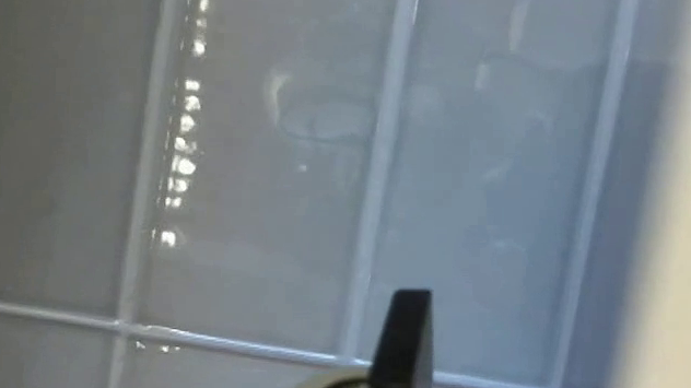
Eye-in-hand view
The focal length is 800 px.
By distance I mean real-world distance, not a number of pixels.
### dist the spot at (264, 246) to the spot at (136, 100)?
0.088 m

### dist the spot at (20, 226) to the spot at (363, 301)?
0.161 m

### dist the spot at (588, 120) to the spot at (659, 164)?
0.042 m

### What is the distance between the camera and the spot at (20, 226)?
It's about 0.404 m away.

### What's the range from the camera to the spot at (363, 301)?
About 0.392 m from the camera.

